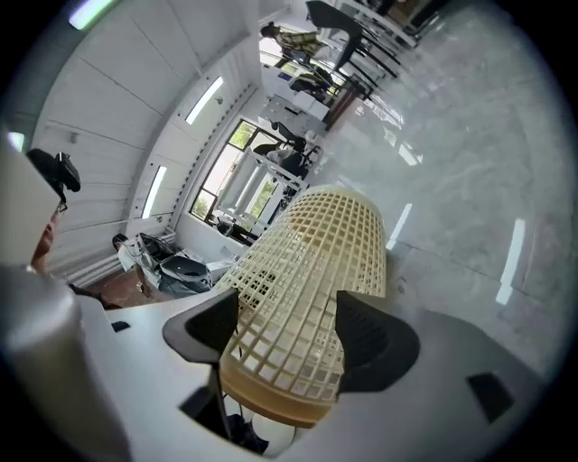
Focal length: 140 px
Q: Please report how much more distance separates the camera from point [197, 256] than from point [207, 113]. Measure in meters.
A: 1.21 metres.
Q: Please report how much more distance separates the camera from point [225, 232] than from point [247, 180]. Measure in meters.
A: 1.64 metres.
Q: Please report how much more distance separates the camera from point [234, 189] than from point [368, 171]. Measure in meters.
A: 1.09 metres.
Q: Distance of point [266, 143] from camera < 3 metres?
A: No.
